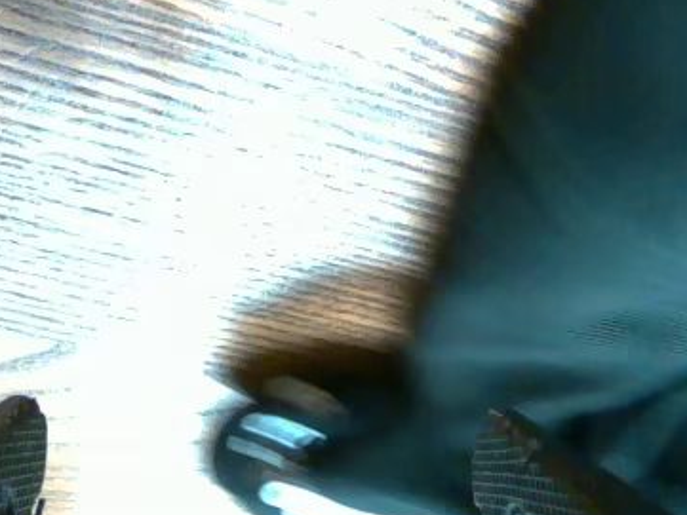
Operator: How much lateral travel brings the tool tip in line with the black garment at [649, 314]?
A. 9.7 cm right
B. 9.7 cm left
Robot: A
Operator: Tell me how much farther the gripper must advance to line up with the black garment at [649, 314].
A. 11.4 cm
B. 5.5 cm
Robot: B
